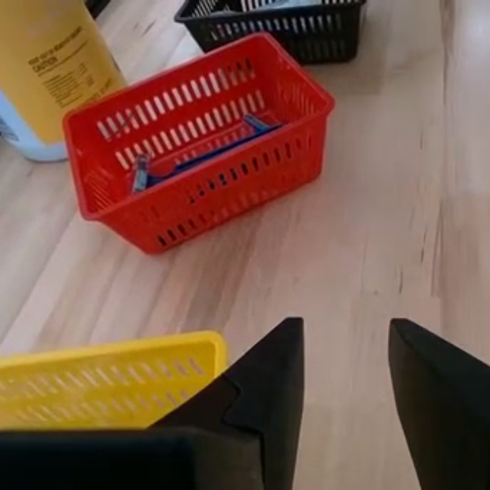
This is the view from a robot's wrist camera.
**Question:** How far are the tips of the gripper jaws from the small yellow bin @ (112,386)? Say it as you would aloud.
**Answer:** fourteen centimetres

